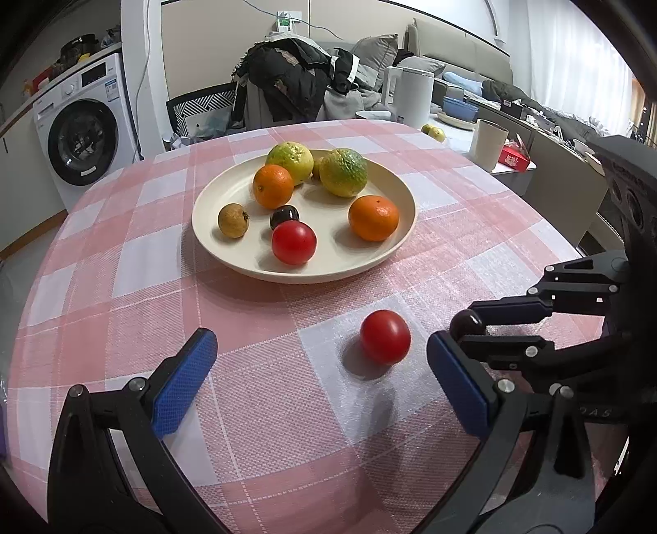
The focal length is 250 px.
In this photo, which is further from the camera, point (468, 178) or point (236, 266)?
point (468, 178)

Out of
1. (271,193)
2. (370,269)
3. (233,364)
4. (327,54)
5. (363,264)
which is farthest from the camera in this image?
(327,54)

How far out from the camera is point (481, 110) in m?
0.946

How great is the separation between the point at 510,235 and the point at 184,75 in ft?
6.276

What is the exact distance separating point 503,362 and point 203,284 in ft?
0.668

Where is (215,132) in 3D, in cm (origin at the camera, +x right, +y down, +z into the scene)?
(-69.7, -82.7, 142.0)

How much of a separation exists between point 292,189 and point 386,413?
0.630ft

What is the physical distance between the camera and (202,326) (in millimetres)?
152

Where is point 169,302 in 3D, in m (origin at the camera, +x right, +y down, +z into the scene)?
(-0.114, 0.033, 0.163)

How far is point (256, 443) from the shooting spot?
102 mm

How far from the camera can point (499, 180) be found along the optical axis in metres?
0.596

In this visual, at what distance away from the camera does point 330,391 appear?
0.412 ft

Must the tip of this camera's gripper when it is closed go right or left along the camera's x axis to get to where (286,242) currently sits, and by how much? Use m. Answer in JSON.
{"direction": "left", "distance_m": 0.023}

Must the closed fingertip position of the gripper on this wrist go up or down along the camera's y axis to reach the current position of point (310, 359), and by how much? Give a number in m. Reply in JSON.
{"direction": "down", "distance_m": 0.025}

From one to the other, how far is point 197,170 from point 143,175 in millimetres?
111

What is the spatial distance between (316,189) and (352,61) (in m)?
1.284

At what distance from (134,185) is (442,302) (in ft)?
1.386

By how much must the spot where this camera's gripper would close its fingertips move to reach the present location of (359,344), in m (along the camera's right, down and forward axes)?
(0.023, 0.018, 0.016)

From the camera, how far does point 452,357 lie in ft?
0.279

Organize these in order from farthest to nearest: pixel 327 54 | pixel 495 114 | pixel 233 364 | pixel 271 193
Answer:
pixel 327 54 > pixel 495 114 > pixel 271 193 > pixel 233 364

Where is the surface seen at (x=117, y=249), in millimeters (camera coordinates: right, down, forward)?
(-214, -9, 202)

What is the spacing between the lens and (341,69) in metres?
1.033

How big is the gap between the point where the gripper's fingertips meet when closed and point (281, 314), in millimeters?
40

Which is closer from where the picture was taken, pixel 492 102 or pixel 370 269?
pixel 370 269

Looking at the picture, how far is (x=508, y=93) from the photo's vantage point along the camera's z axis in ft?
4.075

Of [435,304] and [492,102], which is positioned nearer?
[435,304]

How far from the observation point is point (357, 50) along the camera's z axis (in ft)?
3.982
